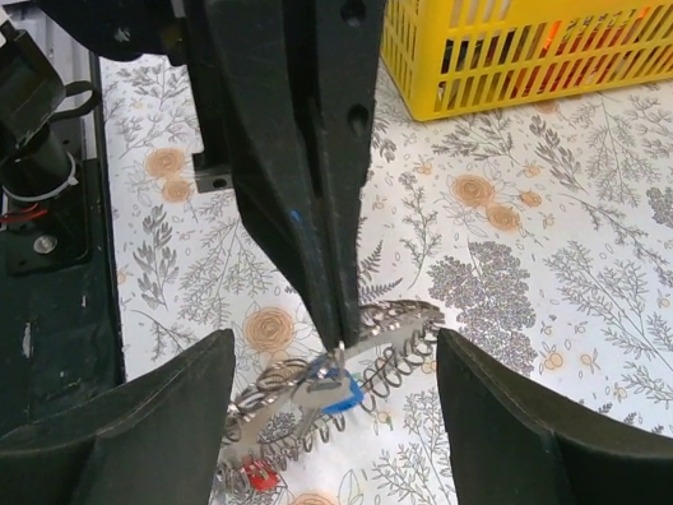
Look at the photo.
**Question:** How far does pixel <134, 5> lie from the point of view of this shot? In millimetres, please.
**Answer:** About 234mm.

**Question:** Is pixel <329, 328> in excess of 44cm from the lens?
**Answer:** No.

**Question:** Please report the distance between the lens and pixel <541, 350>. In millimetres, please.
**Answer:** About 393mm.

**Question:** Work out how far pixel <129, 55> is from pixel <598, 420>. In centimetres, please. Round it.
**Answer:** About 27cm.

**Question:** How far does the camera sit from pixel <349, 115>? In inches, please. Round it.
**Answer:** About 7in.

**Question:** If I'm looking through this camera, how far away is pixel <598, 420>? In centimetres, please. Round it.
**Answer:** About 8cm.

